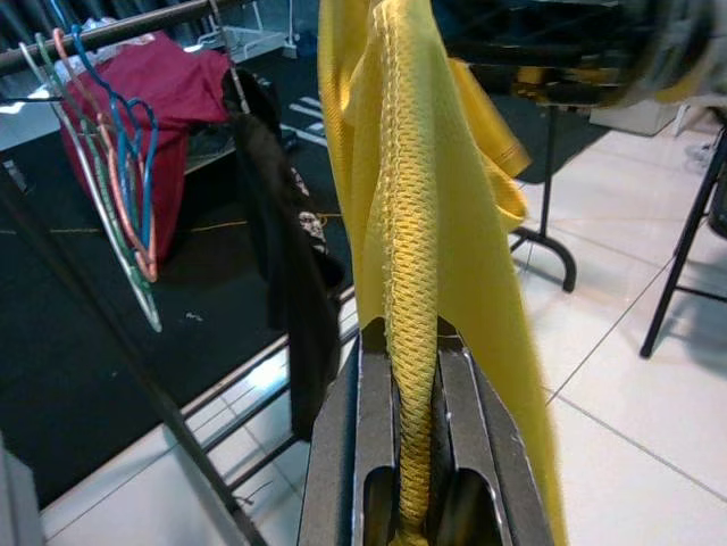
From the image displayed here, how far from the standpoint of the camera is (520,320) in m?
0.12

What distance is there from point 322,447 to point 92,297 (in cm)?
64.3

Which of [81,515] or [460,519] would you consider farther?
[81,515]

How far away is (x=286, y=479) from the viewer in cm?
95.7

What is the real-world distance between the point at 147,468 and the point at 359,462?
3.779 feet

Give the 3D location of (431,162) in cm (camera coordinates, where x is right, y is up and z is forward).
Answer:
(1.2, 1.9, 8.4)

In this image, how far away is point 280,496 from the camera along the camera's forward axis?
0.93 meters

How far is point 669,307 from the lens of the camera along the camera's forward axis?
1151 millimetres

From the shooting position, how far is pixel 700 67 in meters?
0.18

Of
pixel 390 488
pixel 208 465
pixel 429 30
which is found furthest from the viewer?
pixel 208 465

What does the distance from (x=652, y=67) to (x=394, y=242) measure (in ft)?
0.53

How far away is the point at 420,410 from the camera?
0.247 feet

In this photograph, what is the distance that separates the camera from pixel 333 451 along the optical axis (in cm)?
6.7

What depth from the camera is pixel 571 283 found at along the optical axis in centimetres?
118.3

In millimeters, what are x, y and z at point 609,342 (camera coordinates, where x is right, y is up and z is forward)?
(578, -178, 1098)

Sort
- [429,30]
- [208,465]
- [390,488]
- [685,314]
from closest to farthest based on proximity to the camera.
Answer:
[390,488]
[429,30]
[208,465]
[685,314]

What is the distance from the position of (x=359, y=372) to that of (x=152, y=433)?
3.882ft

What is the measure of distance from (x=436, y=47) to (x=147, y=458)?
1.17 meters

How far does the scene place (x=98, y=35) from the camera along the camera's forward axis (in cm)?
44.6

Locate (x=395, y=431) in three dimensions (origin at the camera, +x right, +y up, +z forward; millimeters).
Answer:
(4, -25, 70)

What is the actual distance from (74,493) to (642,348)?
130.5 cm

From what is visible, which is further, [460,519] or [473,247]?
[473,247]

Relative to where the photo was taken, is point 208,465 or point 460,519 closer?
point 460,519
